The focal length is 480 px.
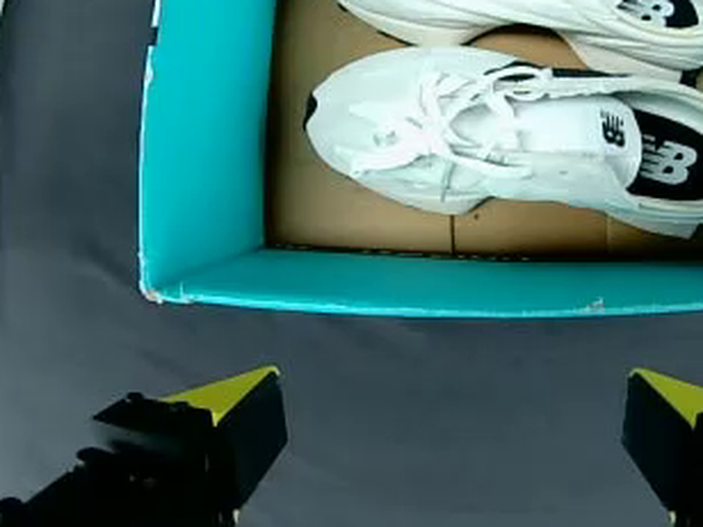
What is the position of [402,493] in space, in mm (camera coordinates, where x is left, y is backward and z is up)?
(-34, -373, -196)

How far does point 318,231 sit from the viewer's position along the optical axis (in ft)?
1.146

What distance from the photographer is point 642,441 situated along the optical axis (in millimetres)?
94

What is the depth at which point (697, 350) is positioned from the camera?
1.001 feet

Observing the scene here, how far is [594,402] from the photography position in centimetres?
32.9

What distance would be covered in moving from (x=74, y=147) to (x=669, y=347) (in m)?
0.554

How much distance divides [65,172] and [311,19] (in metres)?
0.283

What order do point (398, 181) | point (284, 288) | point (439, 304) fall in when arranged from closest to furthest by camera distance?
point (439, 304)
point (284, 288)
point (398, 181)

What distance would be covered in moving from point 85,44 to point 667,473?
0.522 meters

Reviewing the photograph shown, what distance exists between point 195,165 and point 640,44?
26.5 cm

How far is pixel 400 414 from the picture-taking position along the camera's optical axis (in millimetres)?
362

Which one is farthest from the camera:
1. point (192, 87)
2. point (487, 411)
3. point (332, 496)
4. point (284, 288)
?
point (332, 496)

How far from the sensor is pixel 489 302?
0.193 m

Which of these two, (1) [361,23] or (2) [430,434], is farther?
(2) [430,434]

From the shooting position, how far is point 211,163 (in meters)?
0.267

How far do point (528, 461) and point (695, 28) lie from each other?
337 mm

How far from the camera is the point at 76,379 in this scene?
43.7 centimetres

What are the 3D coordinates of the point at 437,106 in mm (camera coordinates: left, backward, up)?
(-43, -238, 82)

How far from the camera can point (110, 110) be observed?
38.8 cm

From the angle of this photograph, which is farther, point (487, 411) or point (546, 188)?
point (487, 411)

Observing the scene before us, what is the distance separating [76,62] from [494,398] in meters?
0.488

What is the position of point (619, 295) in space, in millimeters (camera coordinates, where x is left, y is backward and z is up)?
(-119, -191, -17)

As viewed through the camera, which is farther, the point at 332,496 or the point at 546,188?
the point at 332,496
